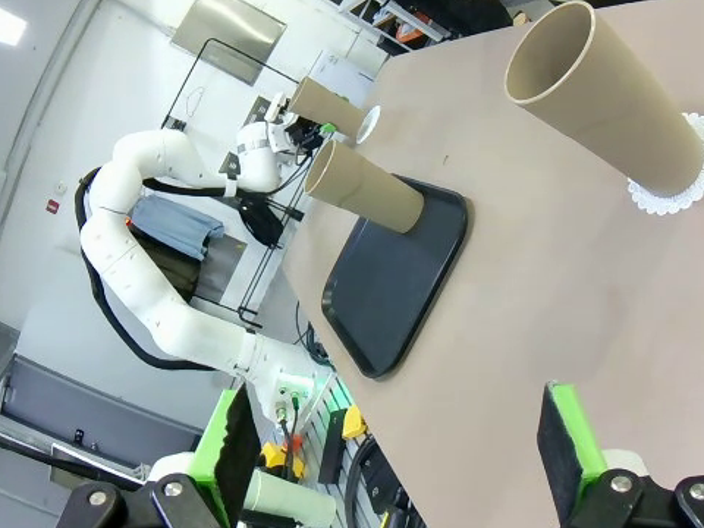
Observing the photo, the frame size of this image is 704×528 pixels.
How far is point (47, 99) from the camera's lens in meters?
3.721

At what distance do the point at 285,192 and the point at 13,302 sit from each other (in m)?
2.683

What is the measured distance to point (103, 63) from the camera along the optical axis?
3919 millimetres

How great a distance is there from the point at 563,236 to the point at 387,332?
29.7cm

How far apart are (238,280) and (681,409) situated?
4601 millimetres

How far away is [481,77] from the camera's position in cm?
75.5

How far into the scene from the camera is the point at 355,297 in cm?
83.3

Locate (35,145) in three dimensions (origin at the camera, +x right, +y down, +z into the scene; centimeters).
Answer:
(-269.8, -97.9, 389.2)

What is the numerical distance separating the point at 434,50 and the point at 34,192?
163.92 inches

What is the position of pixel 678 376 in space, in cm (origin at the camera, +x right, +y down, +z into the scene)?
(22.2, 7.8, 31.1)

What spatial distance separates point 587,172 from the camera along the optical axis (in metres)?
0.474

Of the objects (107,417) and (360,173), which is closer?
(360,173)

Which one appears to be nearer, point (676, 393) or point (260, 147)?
point (676, 393)

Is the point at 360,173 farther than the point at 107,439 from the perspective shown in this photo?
No

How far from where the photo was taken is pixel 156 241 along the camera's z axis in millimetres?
4210

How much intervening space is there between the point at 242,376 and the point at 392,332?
58.8cm

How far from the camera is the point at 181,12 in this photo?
4011mm

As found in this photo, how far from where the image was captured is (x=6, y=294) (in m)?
4.062

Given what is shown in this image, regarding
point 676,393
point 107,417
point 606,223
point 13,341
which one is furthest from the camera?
point 107,417

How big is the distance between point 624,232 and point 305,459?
887 millimetres

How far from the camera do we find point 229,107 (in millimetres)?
4299

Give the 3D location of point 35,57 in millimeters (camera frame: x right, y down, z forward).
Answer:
(-2375, -1503, 3261)

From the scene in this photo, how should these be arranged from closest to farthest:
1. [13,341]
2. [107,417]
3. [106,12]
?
[106,12] < [13,341] < [107,417]
